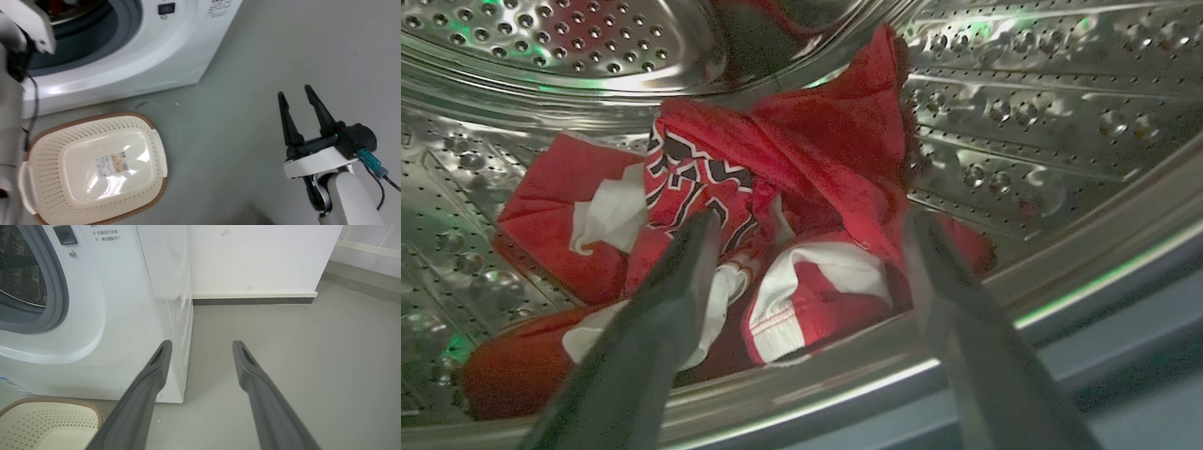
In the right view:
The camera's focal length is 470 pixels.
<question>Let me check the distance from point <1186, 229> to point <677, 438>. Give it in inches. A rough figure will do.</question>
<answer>7 in</answer>
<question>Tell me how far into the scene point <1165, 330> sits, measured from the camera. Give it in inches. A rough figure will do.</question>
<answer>5 in</answer>
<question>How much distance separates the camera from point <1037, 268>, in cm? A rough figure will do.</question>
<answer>17 cm</answer>
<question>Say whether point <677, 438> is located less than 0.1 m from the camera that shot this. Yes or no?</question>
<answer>no</answer>
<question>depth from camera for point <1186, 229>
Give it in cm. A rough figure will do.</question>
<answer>13 cm</answer>
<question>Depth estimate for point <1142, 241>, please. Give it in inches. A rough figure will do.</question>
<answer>6 in</answer>
